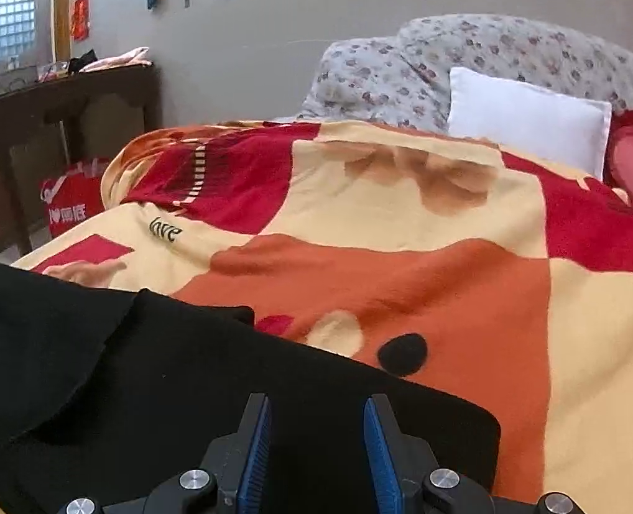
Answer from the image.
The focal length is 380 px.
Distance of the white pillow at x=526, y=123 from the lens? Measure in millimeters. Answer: I'd estimate 717 mm.
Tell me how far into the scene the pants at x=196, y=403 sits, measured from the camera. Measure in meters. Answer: 0.14 m or so.
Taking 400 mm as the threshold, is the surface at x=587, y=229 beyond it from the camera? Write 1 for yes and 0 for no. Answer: 0
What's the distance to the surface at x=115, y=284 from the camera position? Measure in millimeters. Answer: Depth: 267 mm.
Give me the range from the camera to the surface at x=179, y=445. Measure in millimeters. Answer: Around 123 mm.
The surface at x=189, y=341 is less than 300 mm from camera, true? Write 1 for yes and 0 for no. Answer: 1
